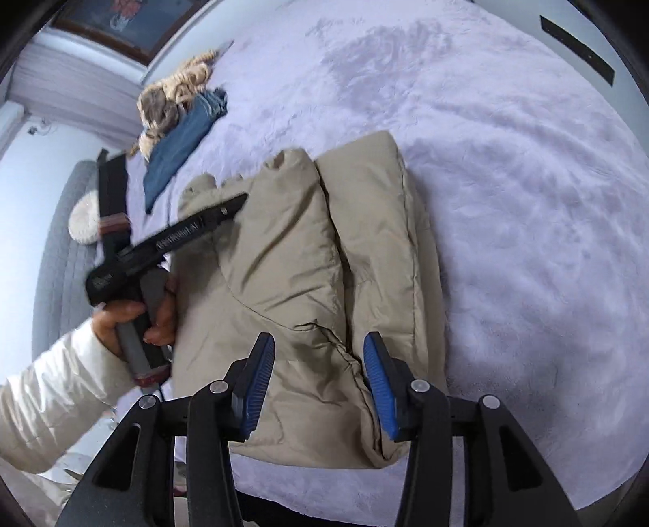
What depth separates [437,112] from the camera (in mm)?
216

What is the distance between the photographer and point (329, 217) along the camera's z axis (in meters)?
0.18

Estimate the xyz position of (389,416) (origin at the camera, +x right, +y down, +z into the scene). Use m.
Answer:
(0.024, 0.046, 0.070)

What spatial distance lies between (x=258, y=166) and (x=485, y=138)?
0.32 m

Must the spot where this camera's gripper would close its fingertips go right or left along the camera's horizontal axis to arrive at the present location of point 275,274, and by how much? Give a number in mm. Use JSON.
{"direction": "left", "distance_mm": 30}

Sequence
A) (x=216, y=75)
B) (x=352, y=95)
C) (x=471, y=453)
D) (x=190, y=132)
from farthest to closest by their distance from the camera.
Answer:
(x=216, y=75) → (x=190, y=132) → (x=352, y=95) → (x=471, y=453)

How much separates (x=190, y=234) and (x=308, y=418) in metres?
0.15

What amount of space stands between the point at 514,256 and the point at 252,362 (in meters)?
0.20

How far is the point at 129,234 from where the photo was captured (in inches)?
5.79

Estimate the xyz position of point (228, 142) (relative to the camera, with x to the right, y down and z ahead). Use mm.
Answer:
(-186, -284, 447)

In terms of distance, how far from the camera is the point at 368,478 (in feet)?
0.58

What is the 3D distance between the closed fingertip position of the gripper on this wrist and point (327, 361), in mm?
28

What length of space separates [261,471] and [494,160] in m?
0.43

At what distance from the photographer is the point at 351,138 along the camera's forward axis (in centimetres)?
28.1

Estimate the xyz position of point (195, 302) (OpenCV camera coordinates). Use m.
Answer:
(-0.104, 0.021, 0.196)

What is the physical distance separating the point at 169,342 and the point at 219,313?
0.06 metres

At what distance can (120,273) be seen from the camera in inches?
5.41

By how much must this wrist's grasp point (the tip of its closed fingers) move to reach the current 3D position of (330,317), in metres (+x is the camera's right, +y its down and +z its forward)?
(0.007, -0.012, 0.022)

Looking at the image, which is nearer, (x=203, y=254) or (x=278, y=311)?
(x=278, y=311)

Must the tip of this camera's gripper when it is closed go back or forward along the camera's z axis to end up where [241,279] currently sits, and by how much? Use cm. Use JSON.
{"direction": "forward", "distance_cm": 5.1}

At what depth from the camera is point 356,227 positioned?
16.3cm

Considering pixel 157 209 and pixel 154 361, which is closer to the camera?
pixel 154 361

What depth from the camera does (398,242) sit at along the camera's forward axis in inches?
5.68

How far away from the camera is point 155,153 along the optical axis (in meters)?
0.67

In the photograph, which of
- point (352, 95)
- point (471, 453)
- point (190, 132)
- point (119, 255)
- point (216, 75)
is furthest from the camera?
point (216, 75)

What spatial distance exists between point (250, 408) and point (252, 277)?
11.6cm
